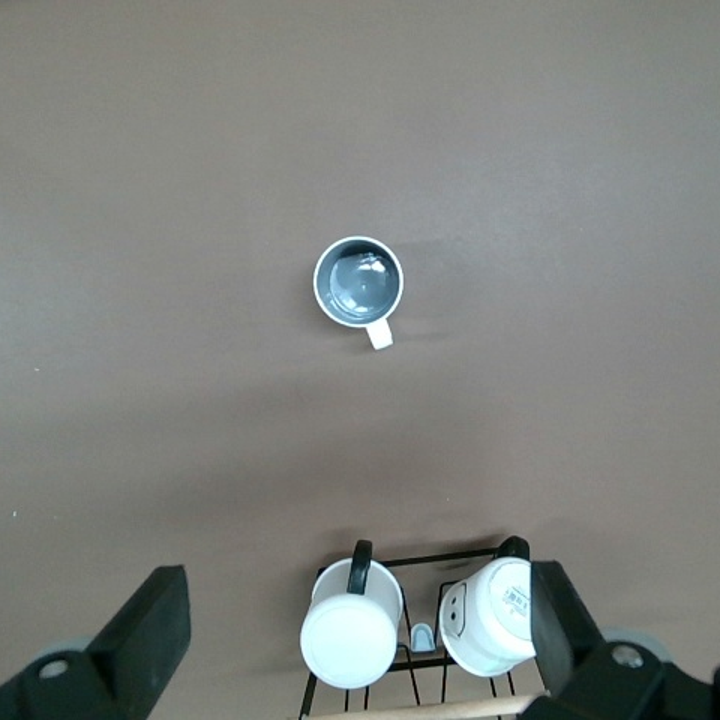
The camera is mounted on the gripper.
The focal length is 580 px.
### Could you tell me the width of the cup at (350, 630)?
Approximately 8.3 cm.

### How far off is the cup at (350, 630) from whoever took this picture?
Roughly 52.3 cm from the viewpoint.

